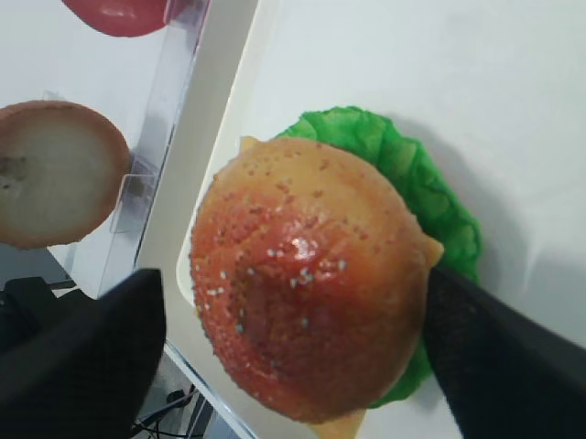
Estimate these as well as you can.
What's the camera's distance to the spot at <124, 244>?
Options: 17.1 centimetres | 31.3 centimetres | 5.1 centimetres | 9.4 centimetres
31.3 centimetres
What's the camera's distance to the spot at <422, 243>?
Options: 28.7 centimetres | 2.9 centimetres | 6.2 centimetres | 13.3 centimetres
13.3 centimetres
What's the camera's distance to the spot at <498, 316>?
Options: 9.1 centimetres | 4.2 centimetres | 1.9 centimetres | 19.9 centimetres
9.1 centimetres
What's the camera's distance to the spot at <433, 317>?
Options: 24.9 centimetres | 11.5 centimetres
11.5 centimetres
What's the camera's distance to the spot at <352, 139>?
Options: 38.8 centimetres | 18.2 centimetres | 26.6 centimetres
18.2 centimetres
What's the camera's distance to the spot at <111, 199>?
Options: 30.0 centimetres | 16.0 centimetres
30.0 centimetres
